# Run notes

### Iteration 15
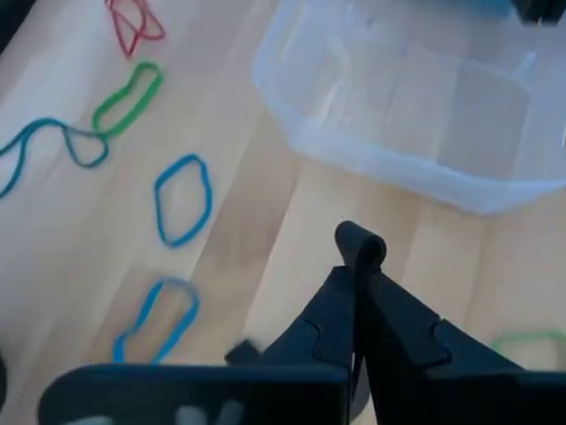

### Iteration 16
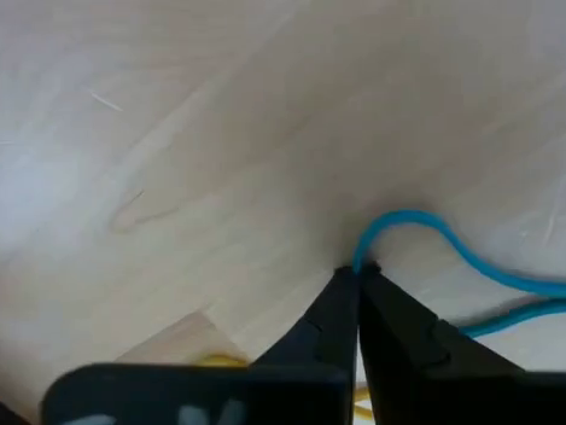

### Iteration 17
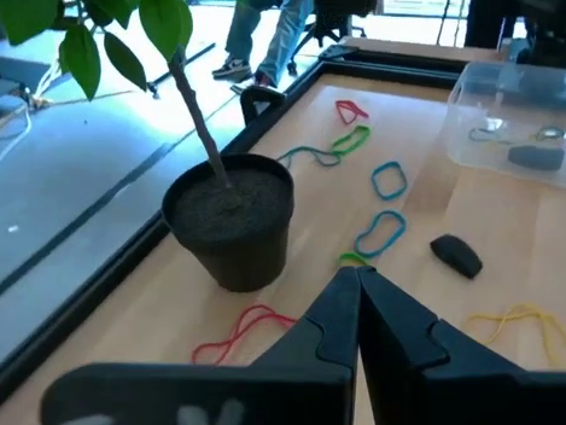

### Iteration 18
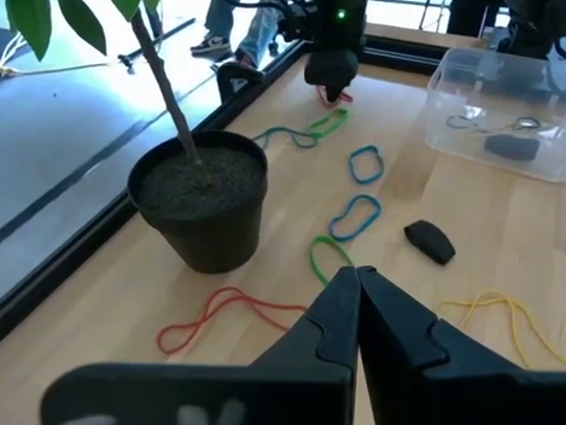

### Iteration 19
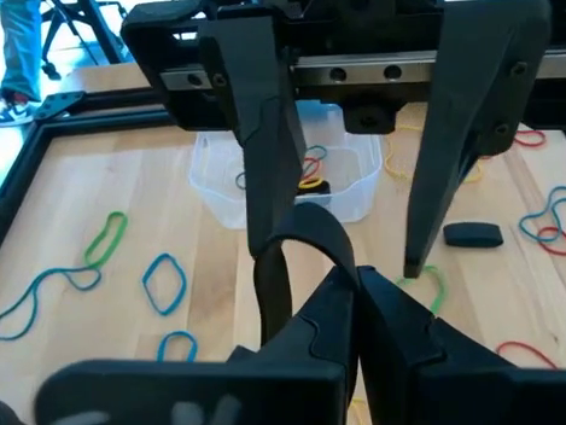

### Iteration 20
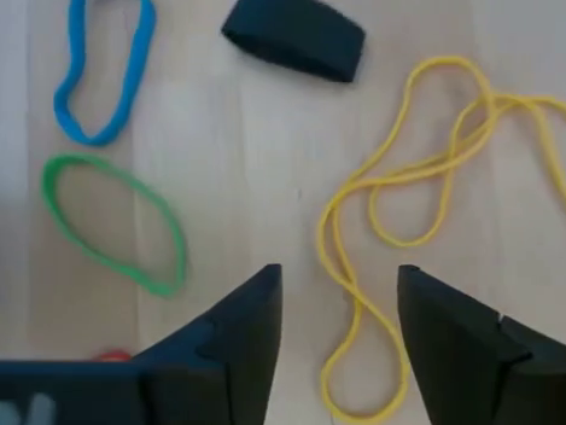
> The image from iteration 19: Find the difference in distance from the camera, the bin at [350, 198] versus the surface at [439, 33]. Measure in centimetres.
27.3 cm.
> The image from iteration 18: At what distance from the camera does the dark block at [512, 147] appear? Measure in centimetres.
43.6 cm.
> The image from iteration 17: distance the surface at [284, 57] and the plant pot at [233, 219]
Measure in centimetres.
229.4 cm.
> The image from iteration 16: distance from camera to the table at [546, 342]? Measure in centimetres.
10.1 cm.
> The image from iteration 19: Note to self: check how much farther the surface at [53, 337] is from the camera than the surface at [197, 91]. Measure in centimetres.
22.4 cm.
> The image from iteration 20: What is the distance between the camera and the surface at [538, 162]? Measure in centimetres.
13.3 cm.
